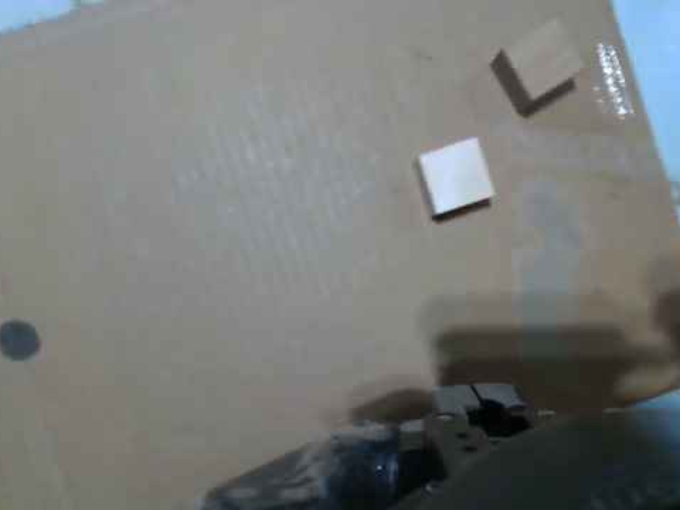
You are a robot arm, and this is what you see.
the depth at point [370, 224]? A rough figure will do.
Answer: 0.34 m.
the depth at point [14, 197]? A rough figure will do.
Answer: 0.35 m.
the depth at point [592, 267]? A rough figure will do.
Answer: 0.34 m.
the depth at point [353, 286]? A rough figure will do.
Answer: 0.34 m.
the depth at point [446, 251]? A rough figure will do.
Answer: 0.34 m.
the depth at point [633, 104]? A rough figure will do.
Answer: 0.34 m.
